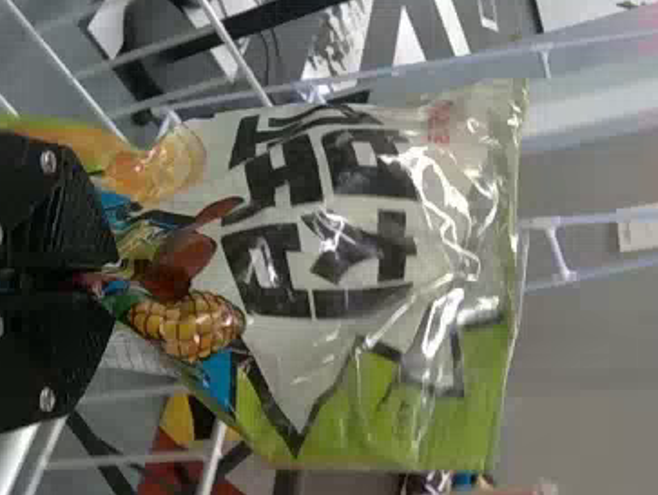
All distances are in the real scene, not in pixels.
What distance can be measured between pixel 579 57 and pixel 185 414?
1.280 meters

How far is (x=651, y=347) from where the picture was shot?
4.230ft

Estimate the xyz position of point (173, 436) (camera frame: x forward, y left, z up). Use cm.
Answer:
(176.0, 38.4, -46.8)

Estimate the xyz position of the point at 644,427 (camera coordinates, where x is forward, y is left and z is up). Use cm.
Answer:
(138.4, -62.9, -35.9)

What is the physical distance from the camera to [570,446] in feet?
4.858

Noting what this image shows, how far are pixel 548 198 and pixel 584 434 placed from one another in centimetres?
55.6

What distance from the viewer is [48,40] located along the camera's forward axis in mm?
1680

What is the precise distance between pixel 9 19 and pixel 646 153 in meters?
1.445

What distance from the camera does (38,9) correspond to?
1.686 meters

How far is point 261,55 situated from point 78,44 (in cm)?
102.0

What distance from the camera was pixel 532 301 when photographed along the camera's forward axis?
144.1cm

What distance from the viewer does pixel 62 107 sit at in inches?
65.82

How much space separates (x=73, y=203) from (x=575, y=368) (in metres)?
1.325

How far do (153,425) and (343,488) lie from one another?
0.938m

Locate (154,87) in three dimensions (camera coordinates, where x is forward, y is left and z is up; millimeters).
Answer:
(1960, 467, 429)

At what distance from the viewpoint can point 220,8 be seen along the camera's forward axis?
2.396m

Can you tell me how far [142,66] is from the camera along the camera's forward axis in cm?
191.8

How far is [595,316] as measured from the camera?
4.483 feet
